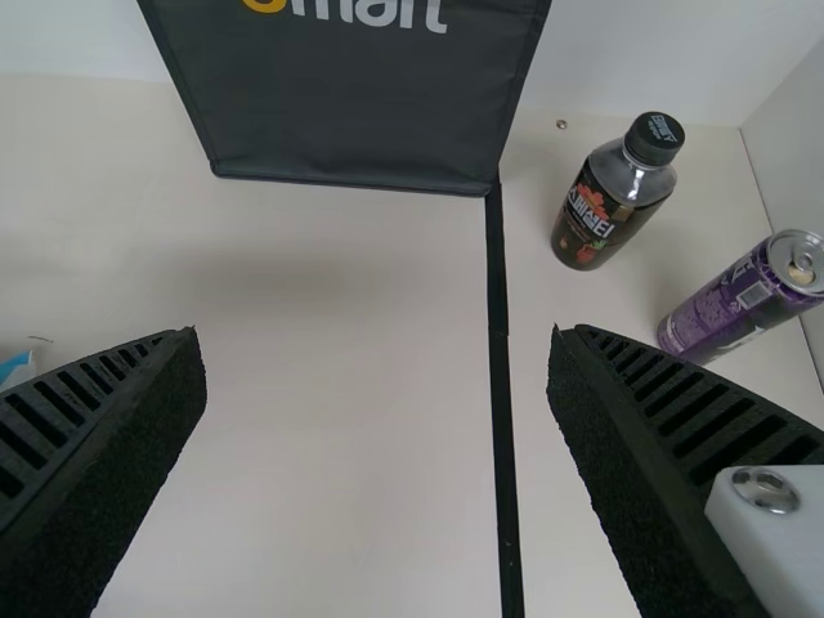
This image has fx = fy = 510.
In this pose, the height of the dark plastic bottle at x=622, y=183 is 0.165 metres.
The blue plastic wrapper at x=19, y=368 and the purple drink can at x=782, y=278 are 0.587 metres apart.
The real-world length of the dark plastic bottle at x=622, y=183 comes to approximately 0.162 metres.
